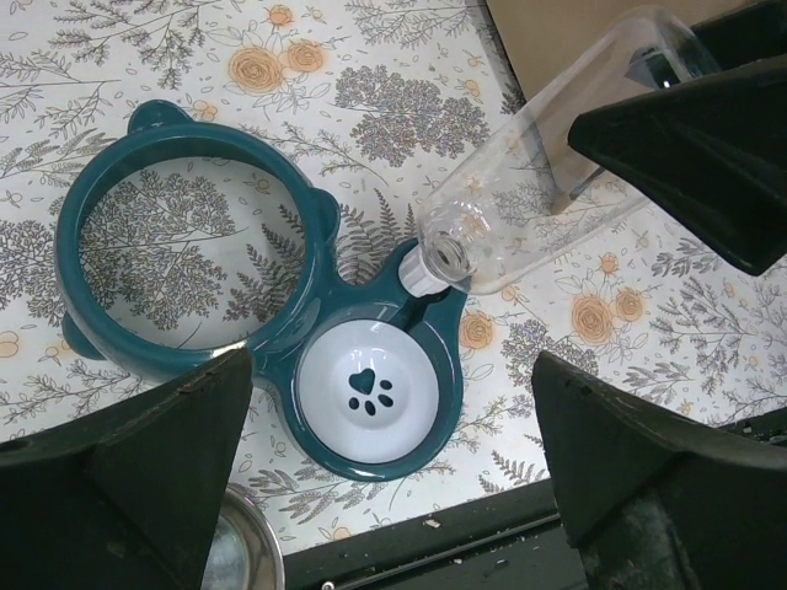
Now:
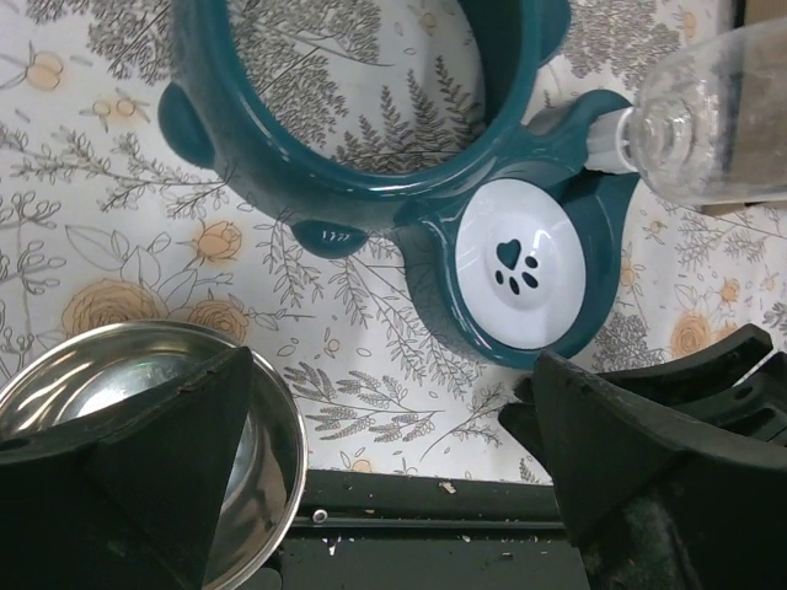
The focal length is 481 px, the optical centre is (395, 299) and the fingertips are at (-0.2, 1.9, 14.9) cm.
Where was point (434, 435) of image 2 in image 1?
[393, 485]
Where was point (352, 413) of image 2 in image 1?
[316, 494]
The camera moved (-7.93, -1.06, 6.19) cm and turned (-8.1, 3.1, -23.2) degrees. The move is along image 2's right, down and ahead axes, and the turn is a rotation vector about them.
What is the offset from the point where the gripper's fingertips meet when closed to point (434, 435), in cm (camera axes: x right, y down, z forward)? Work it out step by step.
In image 1: (393, 485)
Lens distortion: small
With the camera's turn undone = (393, 485) rotated by (8.1, -3.1, 23.2) degrees = (311, 393)
Parallax in x = 311 - 434 = -123 px
Pixels from centre = 311 - 395 = -84 px
Depth = (focal length · move right - pixels from centre · move ahead) / parallax = (481 · (-7.93) - (-84) · 6.19) / (-123) = (-3814.33 - (-519.96)) / (-123) = -3294.37 / (-123) = 26.8 cm
Right of the camera = (x - centre x) · depth / focal length = (434 - 395) · 26.8 / 481 = 2.2 cm
Down from the camera = (y - centre y) · depth / focal length = (435 - 299) · 26.8 / 481 = 7.6 cm
From the fingertips = (right, down, depth) - fingertips = (2.2, 7.6, 26.8) - (-0.2, 1.9, 14.9) = (2.4, 5.7, 11.9) cm
Between the fingers? no
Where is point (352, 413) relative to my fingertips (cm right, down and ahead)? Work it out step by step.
In image 1: (316, 494)
Lens distortion: small
With the camera's turn undone = (316, 494) rotated by (8.1, -3.1, 23.2) degrees = (238, 373)
Parallax in x = 238 - 352 = -114 px
Pixels from centre = 238 - 395 = -157 px
Depth = (focal length · move right - pixels from centre · move ahead) / parallax = (481 · (-7.93) - (-157) · 6.19) / (-114) = (-3814.33 - (-971.83)) / (-114) = -2842.5 / (-114) = 24.9 cm
Right of the camera = (x - centre x) · depth / focal length = (352 - 395) · 24.9 / 481 = -2.2 cm
Down from the camera = (y - centre y) · depth / focal length = (413 - 299) · 24.9 / 481 = 5.9 cm
From the fingertips = (right, down, depth) - fingertips = (-2.2, 5.9, 24.9) - (-0.2, 1.9, 14.9) = (-2.0, 4.0, 10.0) cm
Between the fingers? no
